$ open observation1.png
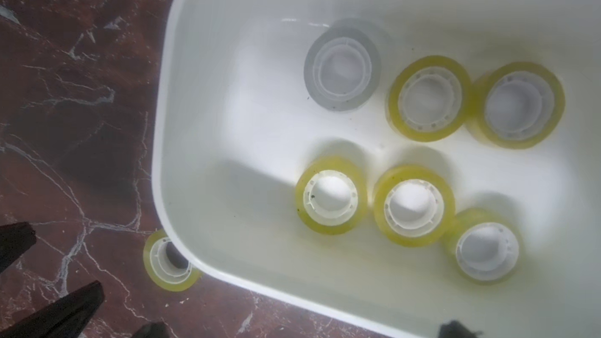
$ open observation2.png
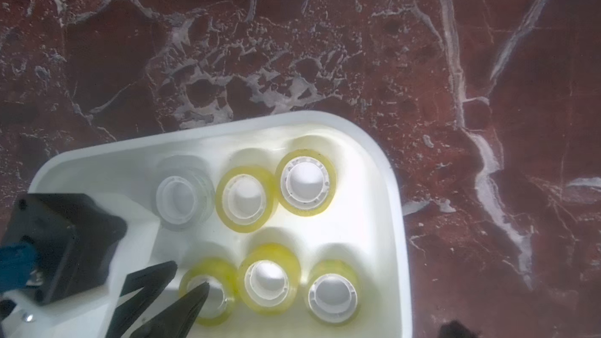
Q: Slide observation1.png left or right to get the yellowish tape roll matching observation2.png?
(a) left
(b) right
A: a
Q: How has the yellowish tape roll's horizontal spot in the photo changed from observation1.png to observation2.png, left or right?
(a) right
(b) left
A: b
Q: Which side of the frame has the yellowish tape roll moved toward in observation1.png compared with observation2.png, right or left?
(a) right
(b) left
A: a
